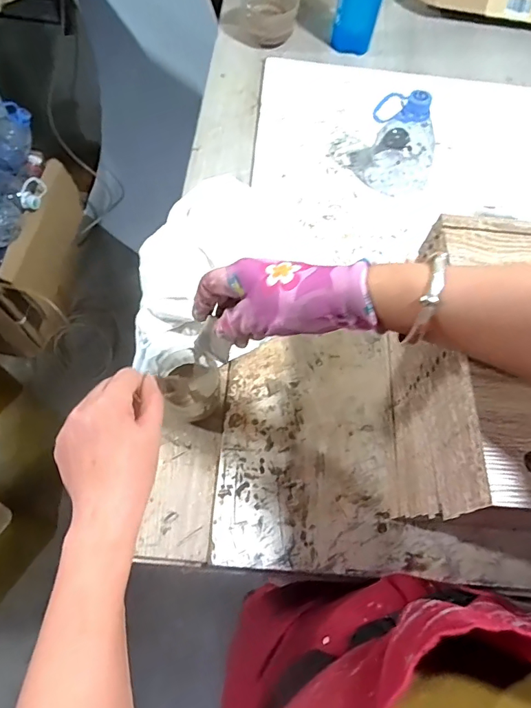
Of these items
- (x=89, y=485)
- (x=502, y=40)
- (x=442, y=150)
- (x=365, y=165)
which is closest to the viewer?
(x=89, y=485)

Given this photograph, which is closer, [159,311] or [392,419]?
[392,419]

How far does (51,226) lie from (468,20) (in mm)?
1098

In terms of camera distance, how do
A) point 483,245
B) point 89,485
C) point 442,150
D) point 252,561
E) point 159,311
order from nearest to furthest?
point 89,485 < point 483,245 < point 252,561 < point 159,311 < point 442,150

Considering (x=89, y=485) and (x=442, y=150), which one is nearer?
(x=89, y=485)

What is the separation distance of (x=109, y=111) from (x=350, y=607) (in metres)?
1.673

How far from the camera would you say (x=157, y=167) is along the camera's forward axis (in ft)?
5.123

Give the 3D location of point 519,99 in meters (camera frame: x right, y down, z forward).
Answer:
(0.457, -0.458, 0.789)

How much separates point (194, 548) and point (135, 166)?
4.987ft

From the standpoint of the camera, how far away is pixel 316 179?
67.4 centimetres

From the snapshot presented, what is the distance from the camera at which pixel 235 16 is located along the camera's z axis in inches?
31.87

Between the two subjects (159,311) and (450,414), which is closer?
(450,414)

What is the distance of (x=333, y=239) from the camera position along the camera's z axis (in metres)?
0.625

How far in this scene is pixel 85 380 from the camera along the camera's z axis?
1495 mm

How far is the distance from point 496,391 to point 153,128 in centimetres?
151.2

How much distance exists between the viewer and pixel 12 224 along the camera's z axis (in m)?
1.071

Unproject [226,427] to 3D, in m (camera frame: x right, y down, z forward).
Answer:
(-0.043, 0.080, 0.482)

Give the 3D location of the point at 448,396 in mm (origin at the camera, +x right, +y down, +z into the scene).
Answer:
(137, 32, 330)

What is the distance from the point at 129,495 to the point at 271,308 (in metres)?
0.164

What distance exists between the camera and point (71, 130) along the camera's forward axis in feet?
5.103

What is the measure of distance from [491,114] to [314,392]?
2.151 feet

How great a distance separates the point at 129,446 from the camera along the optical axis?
313mm

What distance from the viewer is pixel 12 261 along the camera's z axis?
1073mm
